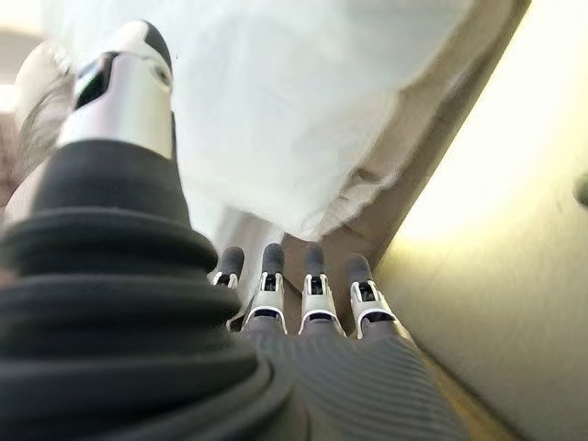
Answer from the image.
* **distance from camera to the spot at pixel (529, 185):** 46.3 cm
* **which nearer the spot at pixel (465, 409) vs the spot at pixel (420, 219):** The spot at pixel (465, 409)
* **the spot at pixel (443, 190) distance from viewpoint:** 54.4 cm
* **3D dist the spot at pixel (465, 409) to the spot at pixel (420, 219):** 35.0 cm
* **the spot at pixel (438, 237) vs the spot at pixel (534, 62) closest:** The spot at pixel (534, 62)
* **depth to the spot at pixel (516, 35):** 32.7 cm
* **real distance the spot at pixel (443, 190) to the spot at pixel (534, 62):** 24.0 cm
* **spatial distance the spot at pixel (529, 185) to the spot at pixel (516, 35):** 25.7 cm
